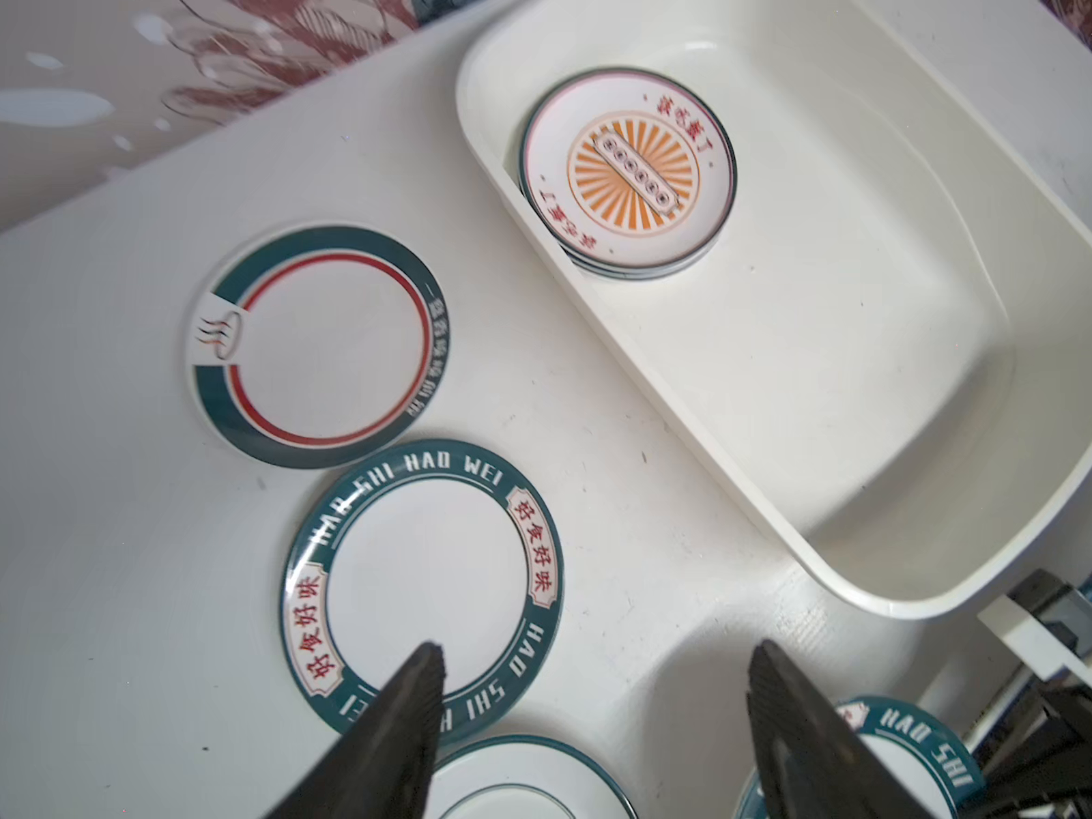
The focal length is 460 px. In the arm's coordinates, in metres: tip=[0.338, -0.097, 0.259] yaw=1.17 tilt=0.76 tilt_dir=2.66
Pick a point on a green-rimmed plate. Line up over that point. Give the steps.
Green-rimmed plate: at (523, 777)
Spot straight below the gripper: (564, 585)
Gap right in the image ≈ -0.025 m
Gap up in the image ≈ -0.107 m
Image right, in the arm's axes = (cos(yaw), sin(yaw)) = (cos(1.17), sin(1.17)) = (0.390, 0.921)
Image up, in the arm's axes = (-sin(yaw), cos(yaw)) = (-0.921, 0.390)
Move = gap right * image right + gap up * image up = -0.025 * (0.390, 0.921) + (-0.107) * (-0.921, 0.390) = (0.089, -0.065) m
Goal = tip + move = (0.338, -0.097) + (0.089, -0.065) = (0.427, -0.162) m
Distance to move = sqrt(0.089^2 + (-0.065)^2) = 0.110 m
Lined up already (within 0.02 m)? 0.110 >= 0.02, so no
